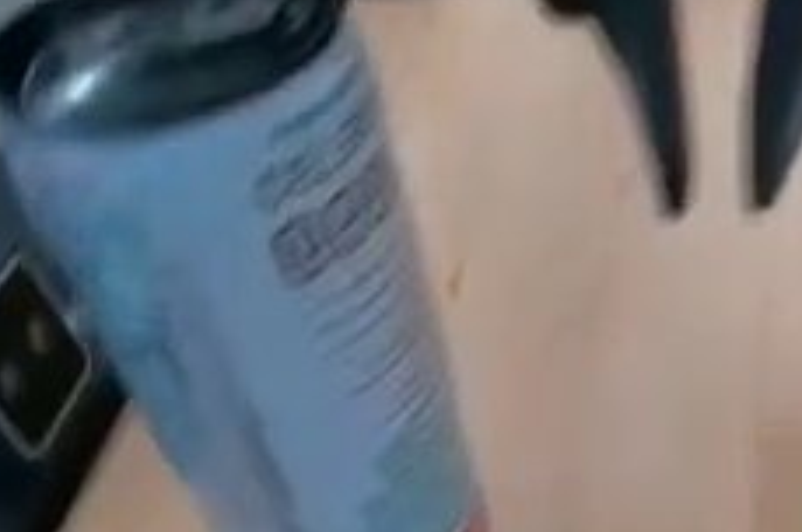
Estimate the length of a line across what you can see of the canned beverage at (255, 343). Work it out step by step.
Actual size ≈ 5.0 cm
Opposite edges: (131, 388), (421, 283)
Size in the image = √((421 − 131)² + (388 − 283)²) = 308 px
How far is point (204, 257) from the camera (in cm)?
16.3
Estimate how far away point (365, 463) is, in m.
0.200
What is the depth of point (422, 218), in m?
0.392
